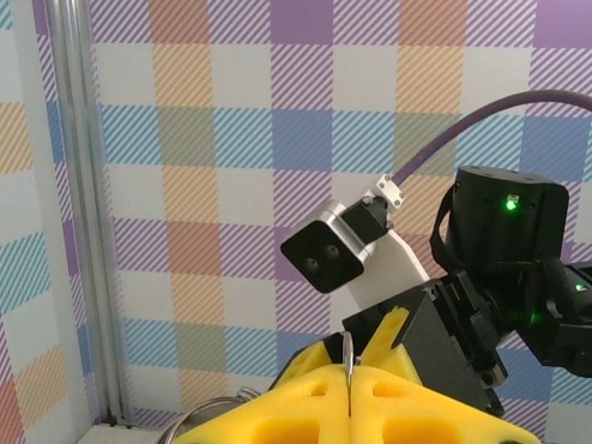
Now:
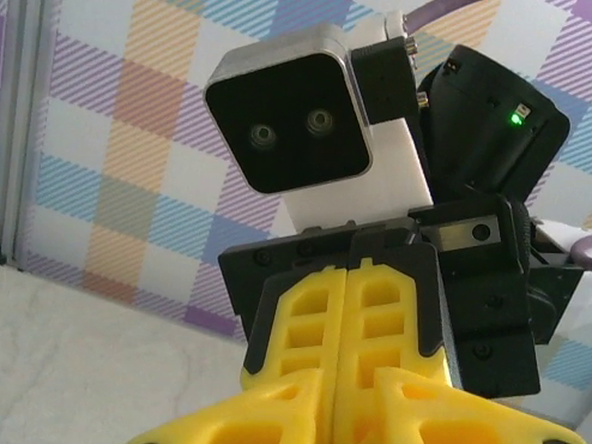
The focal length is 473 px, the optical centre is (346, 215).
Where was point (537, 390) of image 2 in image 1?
moved
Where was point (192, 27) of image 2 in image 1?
[211, 177]
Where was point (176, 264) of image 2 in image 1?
[257, 387]
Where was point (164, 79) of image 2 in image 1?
[201, 227]
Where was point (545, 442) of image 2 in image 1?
on the gripper
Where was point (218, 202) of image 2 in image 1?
[277, 318]
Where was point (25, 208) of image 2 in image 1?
[122, 369]
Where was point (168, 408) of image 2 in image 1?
out of view
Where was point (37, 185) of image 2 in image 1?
[127, 347]
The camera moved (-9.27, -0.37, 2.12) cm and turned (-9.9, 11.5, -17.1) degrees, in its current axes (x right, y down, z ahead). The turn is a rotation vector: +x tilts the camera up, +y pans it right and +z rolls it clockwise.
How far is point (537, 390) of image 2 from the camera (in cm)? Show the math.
In image 1: it moved, so can't triangulate
Depth: about 15.8 cm
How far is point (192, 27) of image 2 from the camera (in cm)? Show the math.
In image 1: (211, 177)
Lens distortion: small
Without the rotation = (211, 177) rotated by (9.9, -11.5, 17.1) degrees = (127, 28)
Disparity in x = 127 - 192 = -65 px
Pixels from centre = 127 - 346 = -219 px
Depth = (focal length * move right - pixels from centre * move ahead) / disparity = (473 * (-9.27) - (-219) * 2.12) / (-65) = (-4384.71 - (-464.28)) / (-65) = -3920.43 / (-65) = 60.3 cm
